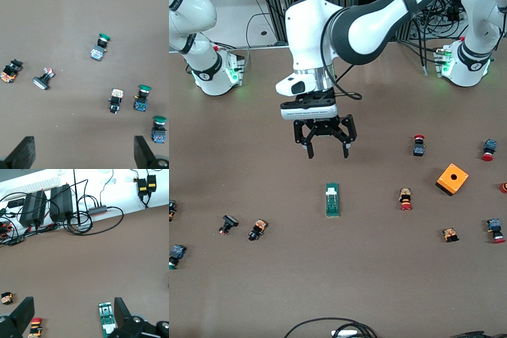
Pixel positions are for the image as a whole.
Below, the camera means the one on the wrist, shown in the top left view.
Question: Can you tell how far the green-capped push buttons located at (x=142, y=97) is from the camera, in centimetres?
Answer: 51.6

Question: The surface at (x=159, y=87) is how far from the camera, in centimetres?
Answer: 52.4

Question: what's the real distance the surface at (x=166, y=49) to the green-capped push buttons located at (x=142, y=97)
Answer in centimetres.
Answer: 17.1

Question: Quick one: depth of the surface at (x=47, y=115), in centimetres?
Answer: 56.8

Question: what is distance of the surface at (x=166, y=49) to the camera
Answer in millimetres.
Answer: 514

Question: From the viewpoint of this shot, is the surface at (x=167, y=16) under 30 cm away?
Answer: no

